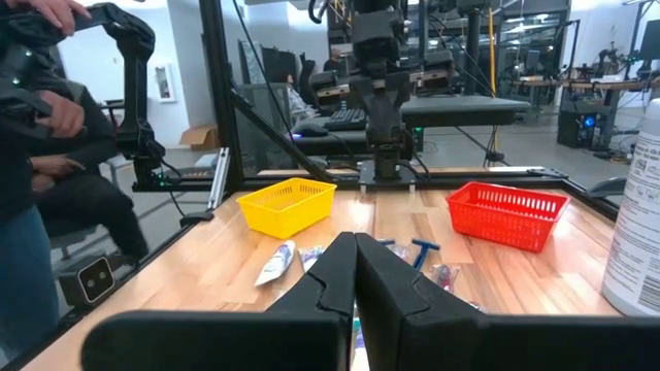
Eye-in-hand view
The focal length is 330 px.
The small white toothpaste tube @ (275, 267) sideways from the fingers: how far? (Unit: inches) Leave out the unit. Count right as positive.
-3.1

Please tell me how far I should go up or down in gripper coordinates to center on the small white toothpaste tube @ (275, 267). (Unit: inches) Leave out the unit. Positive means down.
7.7

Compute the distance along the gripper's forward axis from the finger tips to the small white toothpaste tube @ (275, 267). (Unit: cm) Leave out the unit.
27.7

